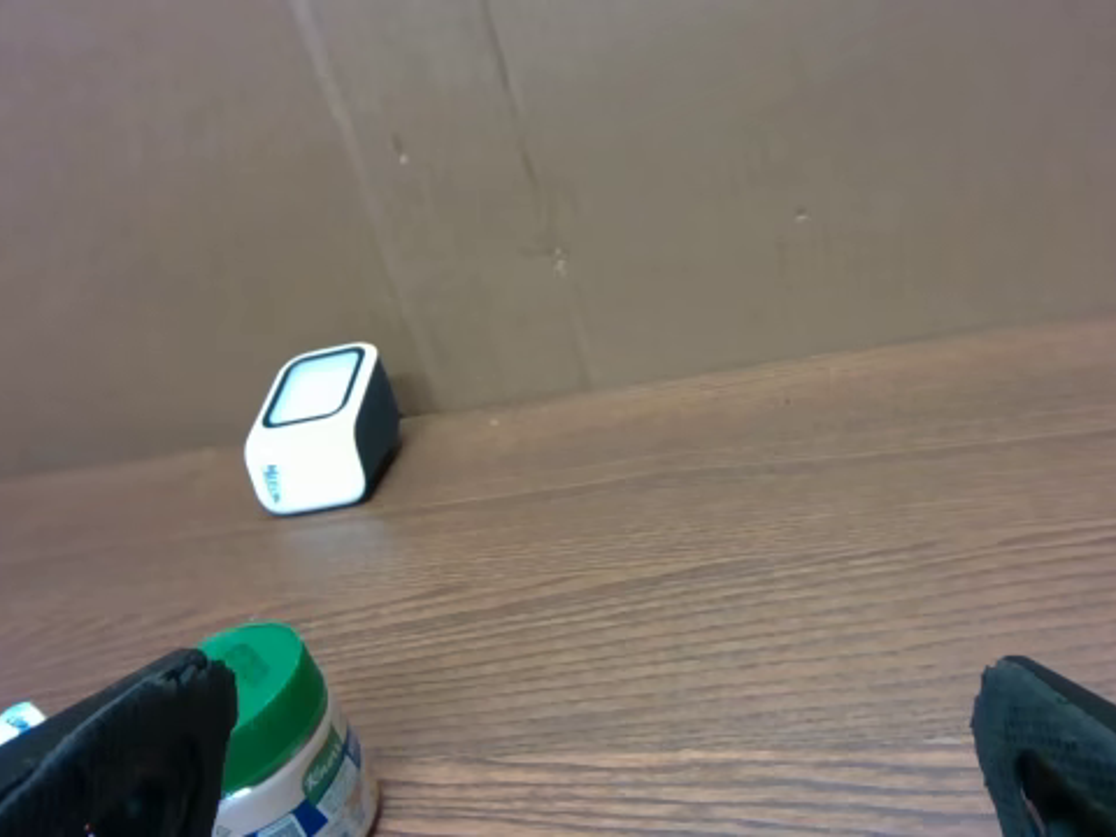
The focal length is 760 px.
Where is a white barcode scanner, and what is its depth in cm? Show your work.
Pixel: (324, 438)
Edges: (245, 445), (398, 414)
Size in pixels = sqrt((398 - 245)^2 + (445 - 414)^2) = 156 px
Real size: about 11.8 cm
Distance = focal length * real size / size in pixels = 760 * 11.8 / 156 = 57.5 cm
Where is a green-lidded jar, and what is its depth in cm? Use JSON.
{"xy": [296, 787], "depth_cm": 26.4}
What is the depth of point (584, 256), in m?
0.609
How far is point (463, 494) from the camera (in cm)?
54.4
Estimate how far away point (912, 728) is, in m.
0.290
